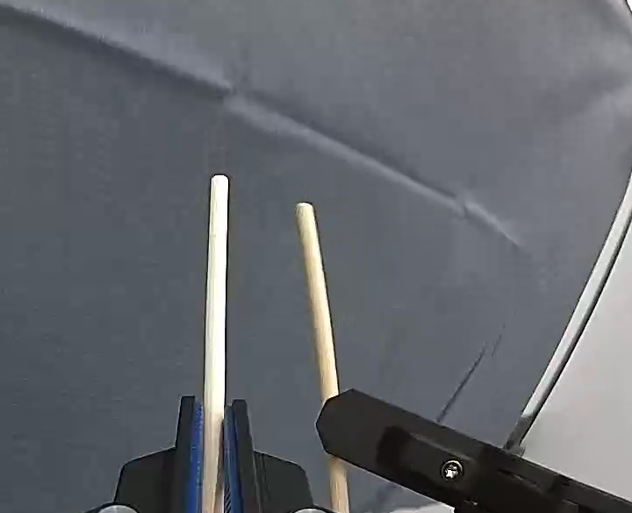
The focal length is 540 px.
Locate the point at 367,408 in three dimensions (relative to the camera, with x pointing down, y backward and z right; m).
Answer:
(0.040, -0.139, 0.014)

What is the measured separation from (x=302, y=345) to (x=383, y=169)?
116 mm

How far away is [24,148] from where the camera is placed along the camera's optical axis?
18.2 centimetres

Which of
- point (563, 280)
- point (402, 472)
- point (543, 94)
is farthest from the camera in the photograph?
point (563, 280)

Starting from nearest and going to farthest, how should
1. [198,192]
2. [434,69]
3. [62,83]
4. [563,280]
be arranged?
[62,83], [198,192], [434,69], [563,280]

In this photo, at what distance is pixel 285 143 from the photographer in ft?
0.855

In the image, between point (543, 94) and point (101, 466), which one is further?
point (543, 94)

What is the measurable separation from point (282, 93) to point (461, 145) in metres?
0.155

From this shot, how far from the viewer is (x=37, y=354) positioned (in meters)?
0.219

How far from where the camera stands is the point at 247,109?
24.0cm

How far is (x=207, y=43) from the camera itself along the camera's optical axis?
0.215 m

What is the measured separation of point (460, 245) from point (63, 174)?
29.0 centimetres

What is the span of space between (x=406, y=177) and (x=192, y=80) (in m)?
0.157

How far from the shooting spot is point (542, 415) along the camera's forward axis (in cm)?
73.2

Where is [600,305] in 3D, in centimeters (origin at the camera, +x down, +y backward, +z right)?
(6.4, -70.9, 42.1)

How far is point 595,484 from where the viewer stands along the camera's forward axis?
64.8 centimetres

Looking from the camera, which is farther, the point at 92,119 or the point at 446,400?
the point at 446,400

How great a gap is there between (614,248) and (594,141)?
244 millimetres

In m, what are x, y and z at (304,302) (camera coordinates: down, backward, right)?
(0.026, -0.314, -0.007)

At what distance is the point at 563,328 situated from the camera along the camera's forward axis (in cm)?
65.0

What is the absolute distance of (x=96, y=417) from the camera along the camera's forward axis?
0.836 feet

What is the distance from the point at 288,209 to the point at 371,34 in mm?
105

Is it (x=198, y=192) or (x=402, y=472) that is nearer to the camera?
(x=402, y=472)
